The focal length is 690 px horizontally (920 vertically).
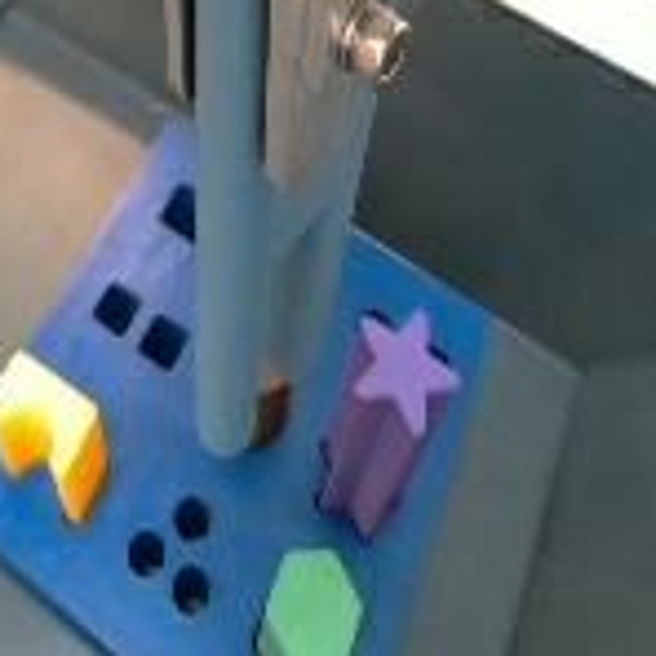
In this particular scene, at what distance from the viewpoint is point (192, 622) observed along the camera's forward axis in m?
0.340

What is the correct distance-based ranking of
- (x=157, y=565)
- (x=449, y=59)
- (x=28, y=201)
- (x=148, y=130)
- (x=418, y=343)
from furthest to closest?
(x=148, y=130)
(x=28, y=201)
(x=449, y=59)
(x=157, y=565)
(x=418, y=343)

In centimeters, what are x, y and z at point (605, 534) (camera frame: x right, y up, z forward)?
(14.9, -8.3, 41.4)

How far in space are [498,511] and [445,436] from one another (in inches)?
2.68

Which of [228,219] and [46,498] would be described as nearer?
[228,219]

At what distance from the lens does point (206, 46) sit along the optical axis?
134mm

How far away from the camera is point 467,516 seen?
1.442 ft

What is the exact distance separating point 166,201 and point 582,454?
0.280 m

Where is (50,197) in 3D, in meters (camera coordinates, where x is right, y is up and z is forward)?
(-0.200, 0.070, 0.475)

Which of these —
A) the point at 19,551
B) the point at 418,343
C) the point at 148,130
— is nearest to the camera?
the point at 418,343

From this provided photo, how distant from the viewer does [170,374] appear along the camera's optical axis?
38.6 cm

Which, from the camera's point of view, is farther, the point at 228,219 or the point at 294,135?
the point at 228,219

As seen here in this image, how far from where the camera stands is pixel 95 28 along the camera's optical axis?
51.4 centimetres

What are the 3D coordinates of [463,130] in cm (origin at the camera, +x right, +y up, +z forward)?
(8.3, 9.3, 44.3)

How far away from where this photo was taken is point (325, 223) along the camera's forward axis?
0.201 meters

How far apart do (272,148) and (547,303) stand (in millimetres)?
368

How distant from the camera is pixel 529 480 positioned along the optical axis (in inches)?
17.90

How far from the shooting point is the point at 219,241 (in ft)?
0.559

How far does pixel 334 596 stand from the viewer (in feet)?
1.006

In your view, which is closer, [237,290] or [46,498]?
[237,290]

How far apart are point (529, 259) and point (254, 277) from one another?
0.321m

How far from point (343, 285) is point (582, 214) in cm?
14.6

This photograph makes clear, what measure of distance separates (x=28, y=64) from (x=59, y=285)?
0.542ft
